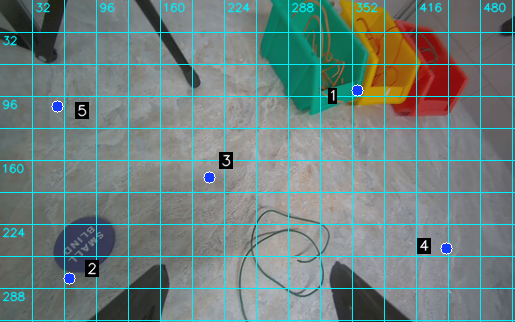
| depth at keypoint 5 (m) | 0.212 |
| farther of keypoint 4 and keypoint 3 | keypoint 4 |
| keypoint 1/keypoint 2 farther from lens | keypoint 1 |
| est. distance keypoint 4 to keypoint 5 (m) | 0.590 |
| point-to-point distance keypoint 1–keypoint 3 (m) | 0.289 |
